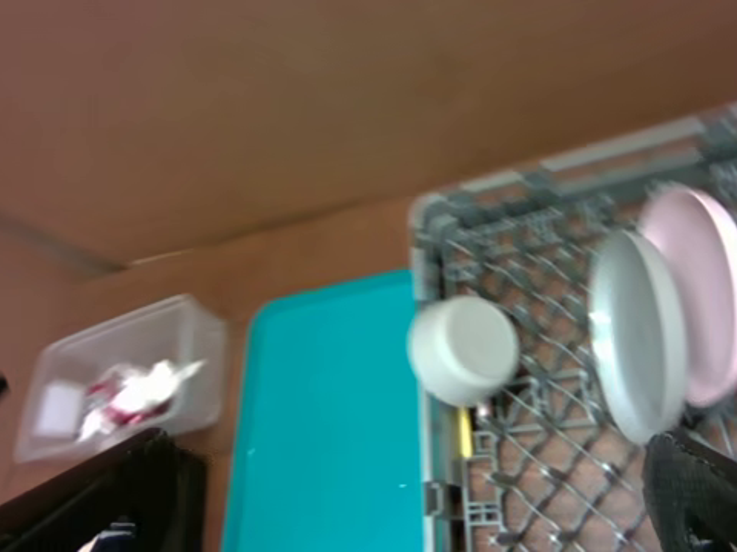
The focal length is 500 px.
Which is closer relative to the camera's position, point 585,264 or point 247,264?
point 585,264

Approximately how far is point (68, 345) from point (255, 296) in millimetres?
330

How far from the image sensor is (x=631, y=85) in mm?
558

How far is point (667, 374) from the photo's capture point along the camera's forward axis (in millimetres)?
330

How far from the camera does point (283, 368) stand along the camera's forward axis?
2.409 feet

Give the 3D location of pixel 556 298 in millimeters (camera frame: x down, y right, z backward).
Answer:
(26, 220, -564)

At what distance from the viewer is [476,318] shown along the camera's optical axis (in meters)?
0.508

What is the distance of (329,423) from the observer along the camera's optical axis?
2.157 feet

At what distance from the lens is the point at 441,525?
0.463 metres

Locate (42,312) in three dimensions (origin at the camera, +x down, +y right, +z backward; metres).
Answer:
(0.072, -0.645, -1.040)

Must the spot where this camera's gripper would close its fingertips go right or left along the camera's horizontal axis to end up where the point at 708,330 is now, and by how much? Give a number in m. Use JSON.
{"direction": "right", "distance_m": 0.274}

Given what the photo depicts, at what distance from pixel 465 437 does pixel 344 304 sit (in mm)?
277

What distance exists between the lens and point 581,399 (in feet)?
1.664

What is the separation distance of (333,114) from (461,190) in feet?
0.638

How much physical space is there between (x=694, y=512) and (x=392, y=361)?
581 millimetres

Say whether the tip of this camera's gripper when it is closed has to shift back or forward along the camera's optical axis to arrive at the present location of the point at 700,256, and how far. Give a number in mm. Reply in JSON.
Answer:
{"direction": "forward", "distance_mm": 300}

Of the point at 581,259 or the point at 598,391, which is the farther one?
the point at 581,259

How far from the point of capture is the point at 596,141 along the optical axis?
0.642 metres

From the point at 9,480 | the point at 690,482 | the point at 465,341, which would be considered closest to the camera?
the point at 690,482

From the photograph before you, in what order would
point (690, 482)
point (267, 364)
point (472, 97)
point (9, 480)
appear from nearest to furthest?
point (690, 482) < point (472, 97) < point (267, 364) < point (9, 480)

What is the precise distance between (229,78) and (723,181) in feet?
1.902

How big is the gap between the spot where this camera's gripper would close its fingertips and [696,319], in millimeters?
416

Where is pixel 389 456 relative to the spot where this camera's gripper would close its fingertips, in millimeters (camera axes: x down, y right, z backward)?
(182, 18, -503)

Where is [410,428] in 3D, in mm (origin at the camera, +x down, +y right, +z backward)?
(184, 52, -598)

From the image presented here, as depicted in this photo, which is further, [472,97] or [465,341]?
[472,97]

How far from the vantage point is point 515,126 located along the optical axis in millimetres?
634

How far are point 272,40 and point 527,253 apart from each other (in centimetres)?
38.3
